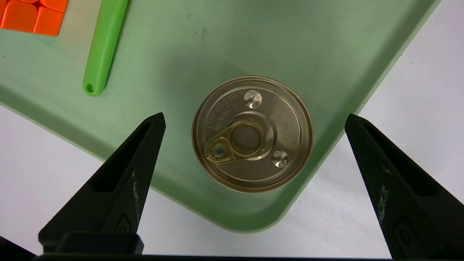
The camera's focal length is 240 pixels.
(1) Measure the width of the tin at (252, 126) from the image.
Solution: 6.8 centimeters
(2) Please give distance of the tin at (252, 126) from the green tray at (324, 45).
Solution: 7.7 centimeters
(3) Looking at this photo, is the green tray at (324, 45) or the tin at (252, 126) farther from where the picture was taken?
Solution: The green tray
